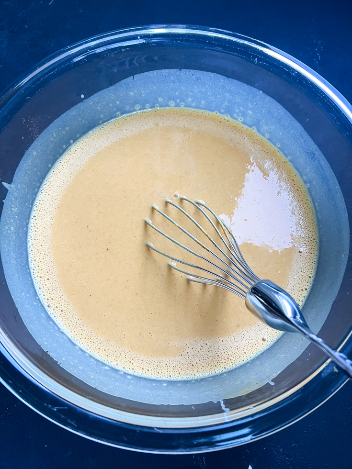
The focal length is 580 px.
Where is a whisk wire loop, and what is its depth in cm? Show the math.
Location: (230, 262)
Opposite edges: (153, 205), (248, 288)
Apparent size = √((248 − 153)² + (288 − 205)²) = 126 px
True size ≈ 8.0 cm
Depth = focal length × true size ÷ apparent size = 580 × 8.0 ÷ 126 = 36.8 cm
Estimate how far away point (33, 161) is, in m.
0.377
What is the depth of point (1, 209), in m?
0.368
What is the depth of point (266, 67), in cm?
36.7
